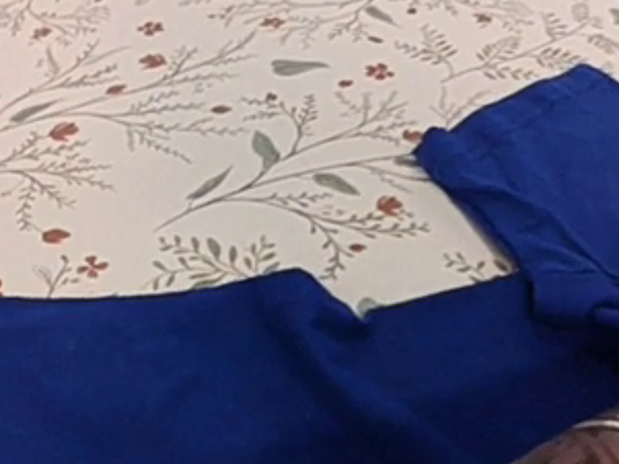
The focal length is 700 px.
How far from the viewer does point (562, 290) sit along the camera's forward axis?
0.856ft

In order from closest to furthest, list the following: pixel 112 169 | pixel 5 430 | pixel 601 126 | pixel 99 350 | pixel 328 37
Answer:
pixel 5 430, pixel 99 350, pixel 112 169, pixel 601 126, pixel 328 37

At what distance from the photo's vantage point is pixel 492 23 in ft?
1.430

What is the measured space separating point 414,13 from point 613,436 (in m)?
0.379

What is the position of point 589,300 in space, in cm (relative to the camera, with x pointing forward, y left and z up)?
(25.6, -10.8, -2.6)

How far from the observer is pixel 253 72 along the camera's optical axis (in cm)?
37.6

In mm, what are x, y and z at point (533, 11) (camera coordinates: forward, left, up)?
(456, -154, 156)

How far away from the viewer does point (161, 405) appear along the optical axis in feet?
0.744

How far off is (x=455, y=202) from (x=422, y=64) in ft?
0.385

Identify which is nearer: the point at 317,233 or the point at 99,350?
the point at 99,350

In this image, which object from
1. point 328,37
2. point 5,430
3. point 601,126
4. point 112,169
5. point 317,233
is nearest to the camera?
point 5,430

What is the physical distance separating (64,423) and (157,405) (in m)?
0.032

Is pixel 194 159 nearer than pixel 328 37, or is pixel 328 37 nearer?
pixel 194 159

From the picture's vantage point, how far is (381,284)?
271 millimetres

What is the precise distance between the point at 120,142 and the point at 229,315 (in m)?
0.122

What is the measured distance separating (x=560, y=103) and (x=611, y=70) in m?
0.081

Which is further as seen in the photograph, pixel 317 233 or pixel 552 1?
pixel 552 1

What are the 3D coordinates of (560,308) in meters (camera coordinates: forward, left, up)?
(0.257, -0.096, -0.029)

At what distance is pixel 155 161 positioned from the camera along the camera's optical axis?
0.320 meters

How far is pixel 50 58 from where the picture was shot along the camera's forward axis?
1.267ft

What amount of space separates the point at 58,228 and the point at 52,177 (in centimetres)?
3.5

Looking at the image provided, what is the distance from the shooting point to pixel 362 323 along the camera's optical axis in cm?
25.3

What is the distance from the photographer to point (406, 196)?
0.309 m
